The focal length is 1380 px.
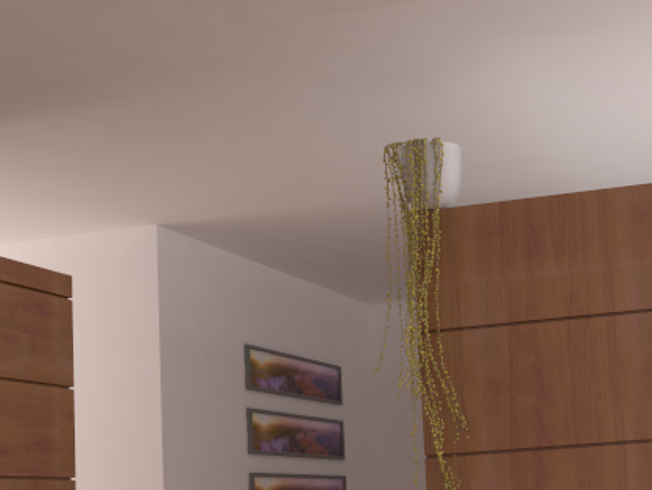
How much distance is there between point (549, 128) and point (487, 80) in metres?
0.70

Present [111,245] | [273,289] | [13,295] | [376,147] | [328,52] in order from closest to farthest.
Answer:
[328,52] < [13,295] < [376,147] < [111,245] < [273,289]

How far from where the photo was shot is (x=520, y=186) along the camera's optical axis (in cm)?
635

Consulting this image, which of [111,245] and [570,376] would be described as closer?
[570,376]

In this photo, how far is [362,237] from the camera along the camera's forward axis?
736 centimetres

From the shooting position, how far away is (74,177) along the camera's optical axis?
593 centimetres

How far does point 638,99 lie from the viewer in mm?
5075

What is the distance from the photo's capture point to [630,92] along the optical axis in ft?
16.4

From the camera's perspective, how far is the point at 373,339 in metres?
9.55

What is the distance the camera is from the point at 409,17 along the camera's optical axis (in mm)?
4207

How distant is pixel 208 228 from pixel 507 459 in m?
3.05

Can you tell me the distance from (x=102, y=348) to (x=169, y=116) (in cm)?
206

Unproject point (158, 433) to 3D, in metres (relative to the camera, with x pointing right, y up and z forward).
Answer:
(-0.79, -0.90, 6.67)

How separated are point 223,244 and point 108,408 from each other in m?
1.11

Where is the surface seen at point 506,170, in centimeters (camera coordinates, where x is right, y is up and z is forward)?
(79, 33, 606)

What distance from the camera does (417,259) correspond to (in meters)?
4.49

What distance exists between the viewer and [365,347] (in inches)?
371

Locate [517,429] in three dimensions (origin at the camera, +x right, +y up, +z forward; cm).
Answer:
(60, -58, 428)

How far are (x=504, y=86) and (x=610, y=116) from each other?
615 mm

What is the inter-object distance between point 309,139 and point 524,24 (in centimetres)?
140

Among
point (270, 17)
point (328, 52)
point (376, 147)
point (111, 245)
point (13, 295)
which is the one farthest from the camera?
point (111, 245)

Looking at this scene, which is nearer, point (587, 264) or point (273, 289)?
point (587, 264)

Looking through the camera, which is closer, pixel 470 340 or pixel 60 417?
pixel 470 340
